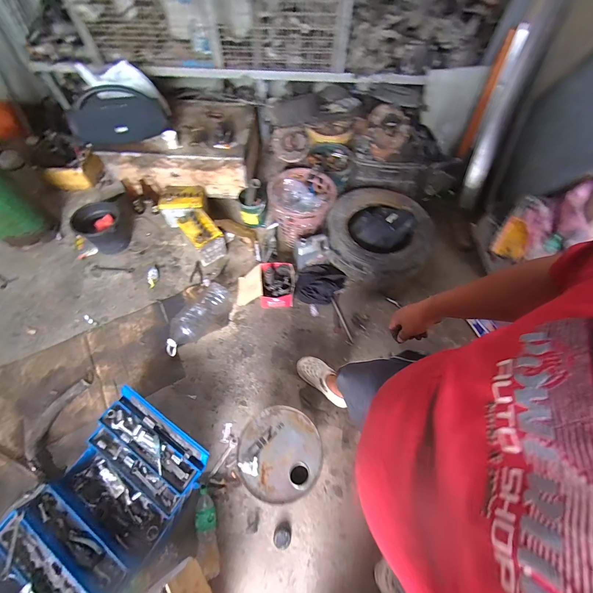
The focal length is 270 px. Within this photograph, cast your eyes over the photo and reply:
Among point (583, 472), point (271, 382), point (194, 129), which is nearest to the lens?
point (583, 472)

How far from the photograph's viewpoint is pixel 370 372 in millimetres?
720

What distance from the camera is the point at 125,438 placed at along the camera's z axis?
108.4cm

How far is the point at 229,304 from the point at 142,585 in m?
1.10

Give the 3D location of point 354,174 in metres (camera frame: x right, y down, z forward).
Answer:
(0.379, -0.801, 1.801)

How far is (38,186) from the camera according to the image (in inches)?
80.23

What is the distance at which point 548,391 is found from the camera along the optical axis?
19.5 cm

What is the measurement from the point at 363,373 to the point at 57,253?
6.370 feet

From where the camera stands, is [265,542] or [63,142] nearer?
[265,542]

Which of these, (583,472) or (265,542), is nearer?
(583,472)

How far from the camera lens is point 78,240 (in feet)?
5.57

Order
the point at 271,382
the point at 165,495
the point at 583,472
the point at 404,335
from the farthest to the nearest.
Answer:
the point at 271,382, the point at 165,495, the point at 404,335, the point at 583,472

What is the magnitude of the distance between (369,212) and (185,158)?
110.1 centimetres

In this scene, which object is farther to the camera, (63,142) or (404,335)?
(63,142)

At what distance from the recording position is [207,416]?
127.5 cm

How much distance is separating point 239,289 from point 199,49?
1437 millimetres

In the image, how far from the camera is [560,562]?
15.2cm

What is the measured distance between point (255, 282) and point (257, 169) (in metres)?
1.06

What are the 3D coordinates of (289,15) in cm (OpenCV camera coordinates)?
(-3.5, -144.5, 141.2)

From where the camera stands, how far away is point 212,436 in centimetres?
122.8

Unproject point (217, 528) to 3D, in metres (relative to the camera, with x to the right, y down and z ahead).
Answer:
(-0.310, 0.915, 1.082)

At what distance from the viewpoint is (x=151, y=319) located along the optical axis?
1.50 meters

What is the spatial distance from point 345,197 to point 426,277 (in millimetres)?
668
